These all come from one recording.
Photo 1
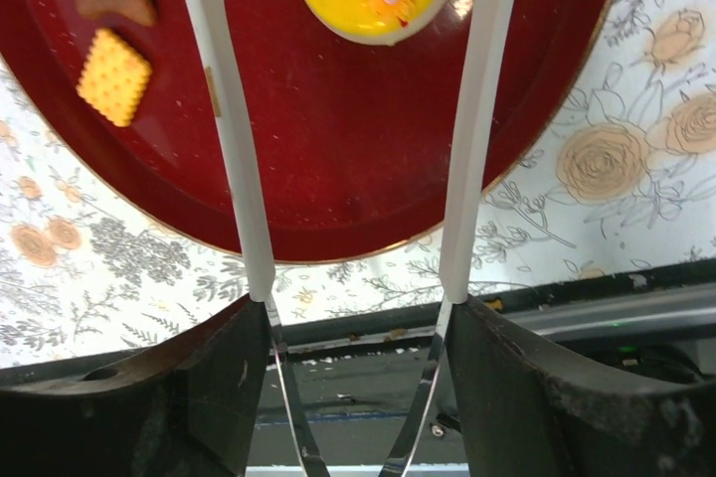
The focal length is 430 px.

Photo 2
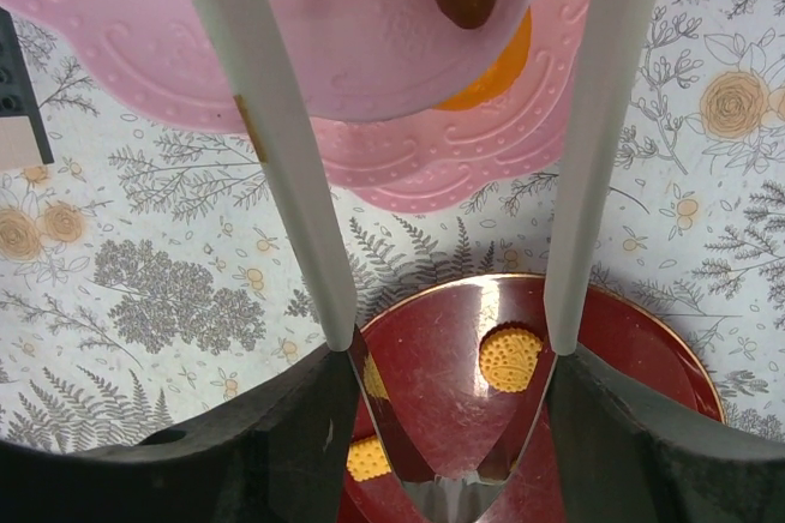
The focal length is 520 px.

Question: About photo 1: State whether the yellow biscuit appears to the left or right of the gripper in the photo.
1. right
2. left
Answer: 2

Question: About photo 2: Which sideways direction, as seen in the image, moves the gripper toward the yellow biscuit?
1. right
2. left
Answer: 1

